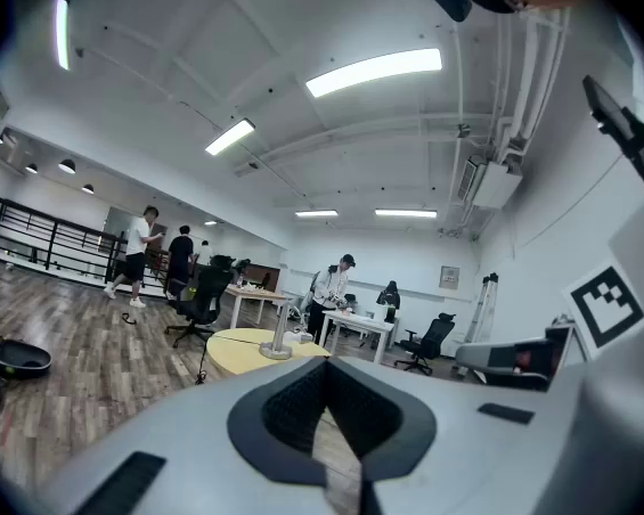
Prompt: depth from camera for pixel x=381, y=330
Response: 183.6 centimetres

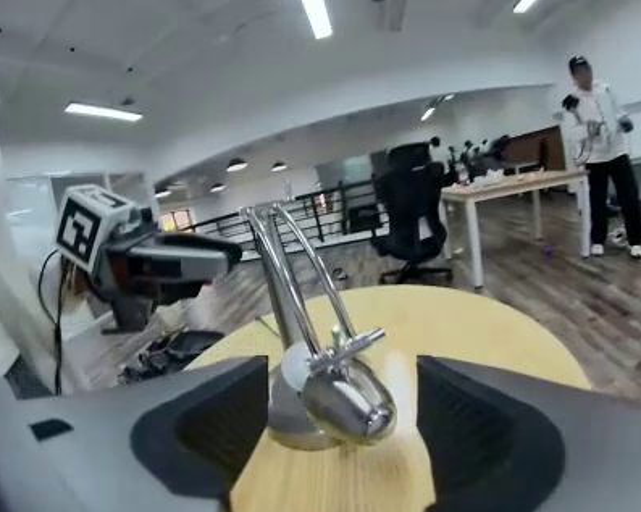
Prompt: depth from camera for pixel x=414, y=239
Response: 166.0 centimetres

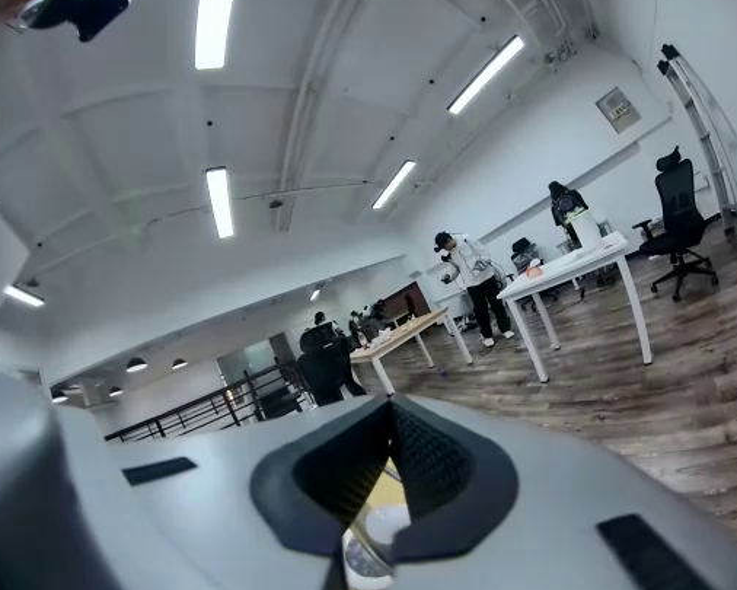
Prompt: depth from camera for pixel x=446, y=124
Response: 292.4 centimetres

